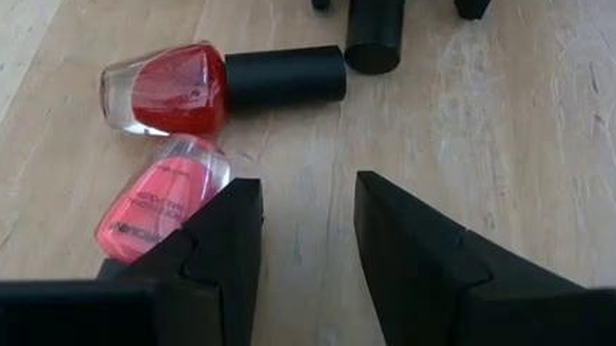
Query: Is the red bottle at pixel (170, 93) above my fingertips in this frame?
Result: yes
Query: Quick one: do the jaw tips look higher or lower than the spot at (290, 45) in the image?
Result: lower
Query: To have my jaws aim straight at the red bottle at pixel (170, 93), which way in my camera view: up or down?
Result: up
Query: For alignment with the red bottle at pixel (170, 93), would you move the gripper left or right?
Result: left
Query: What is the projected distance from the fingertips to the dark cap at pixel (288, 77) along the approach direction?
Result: 2.0 centimetres
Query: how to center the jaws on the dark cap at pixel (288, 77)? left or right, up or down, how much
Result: left 0.3 centimetres and up 2.1 centimetres
